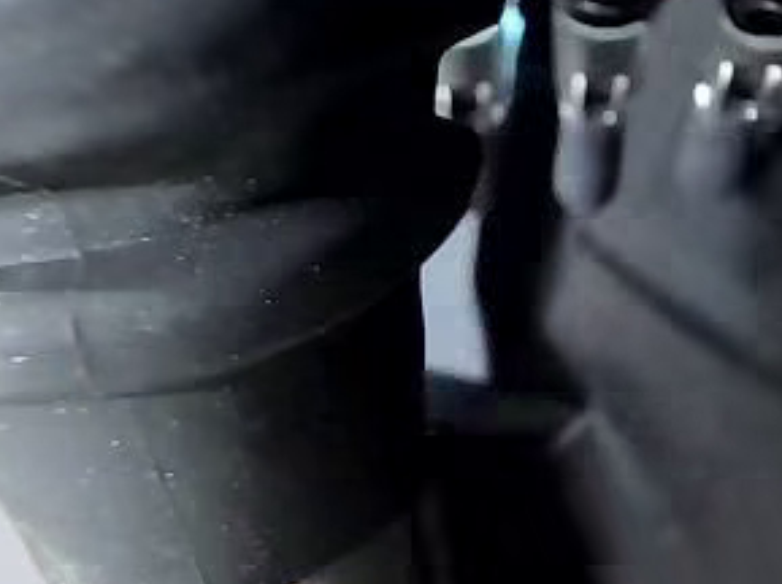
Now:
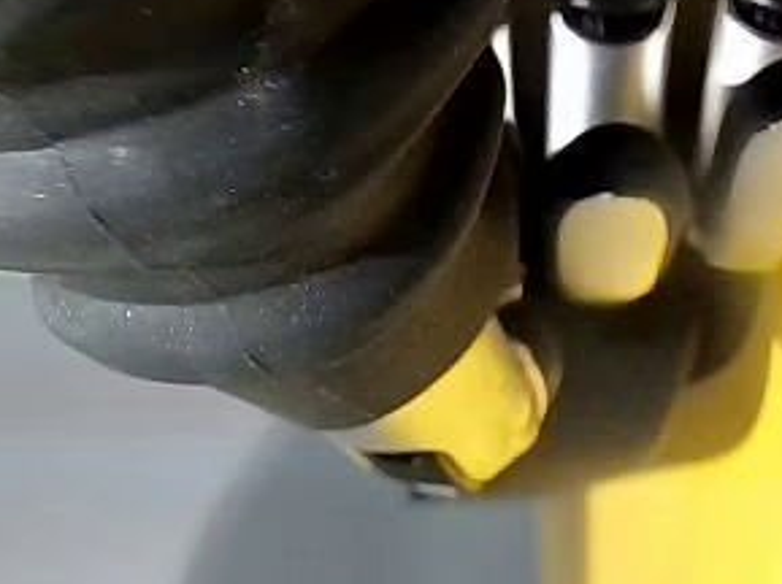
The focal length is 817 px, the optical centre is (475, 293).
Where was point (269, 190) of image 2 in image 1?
on the gripper
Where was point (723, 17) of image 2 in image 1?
moved
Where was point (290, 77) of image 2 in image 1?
on the gripper
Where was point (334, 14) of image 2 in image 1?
on the gripper
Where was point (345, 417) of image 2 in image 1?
on the gripper
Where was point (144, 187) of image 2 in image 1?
moved
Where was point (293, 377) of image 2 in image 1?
on the gripper
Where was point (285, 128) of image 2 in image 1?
on the gripper
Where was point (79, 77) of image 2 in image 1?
on the gripper
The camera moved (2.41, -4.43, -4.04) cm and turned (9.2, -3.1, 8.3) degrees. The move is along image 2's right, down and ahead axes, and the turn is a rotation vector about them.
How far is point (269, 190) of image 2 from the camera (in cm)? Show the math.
Match in image 1: it moves with the camera, so can't triangulate
Depth by eye ≈ 6.3 cm
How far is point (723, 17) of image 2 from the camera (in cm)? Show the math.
Match in image 1: it moved, so can't triangulate
Depth by eye ≈ 10.7 cm
